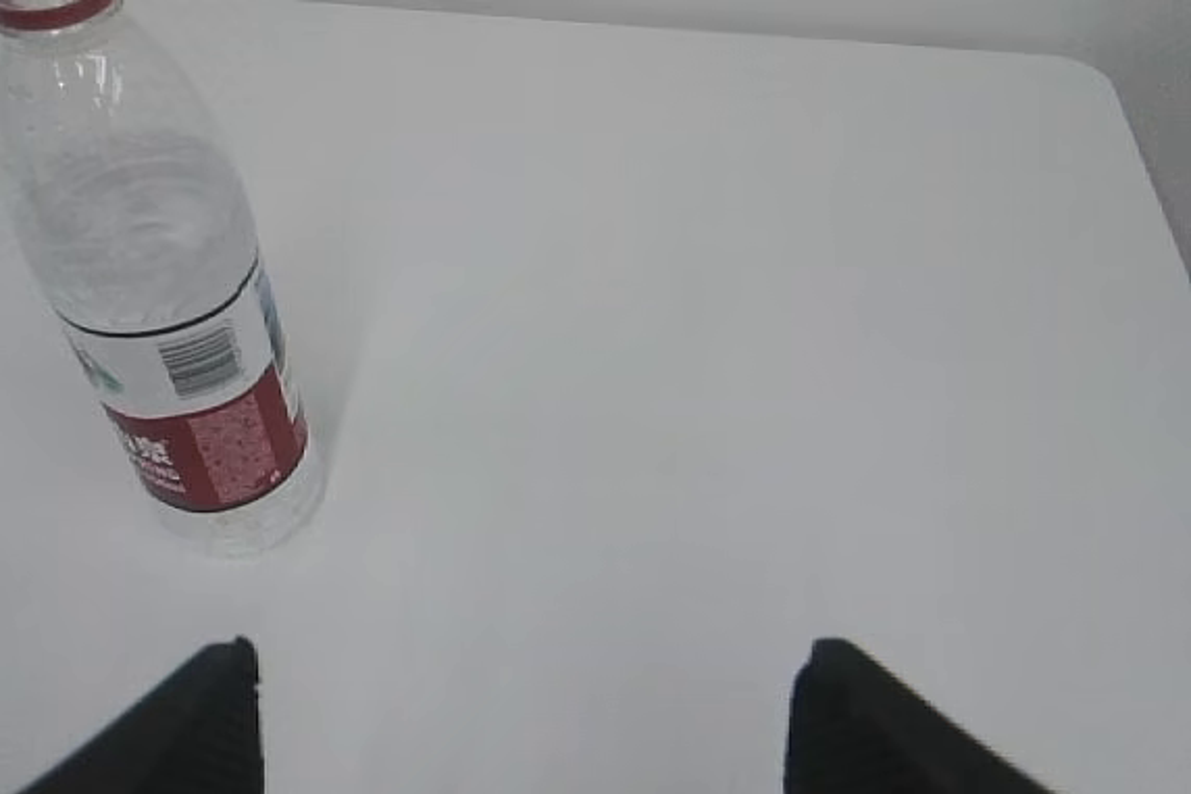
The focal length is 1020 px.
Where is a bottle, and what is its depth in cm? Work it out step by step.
Pixel: (130, 207)
Opposite edges: (53, 307), (251, 214)
Size in pixels = sqrt((251 - 53)^2 + (307 - 214)^2) = 219 px
True size ≈ 6.1 cm
Distance = focal length * true size / size in pixels = 1020 * 6.1 / 219 = 28.4 cm
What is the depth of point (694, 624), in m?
0.369
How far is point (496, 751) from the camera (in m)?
0.340
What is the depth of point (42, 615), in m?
0.371
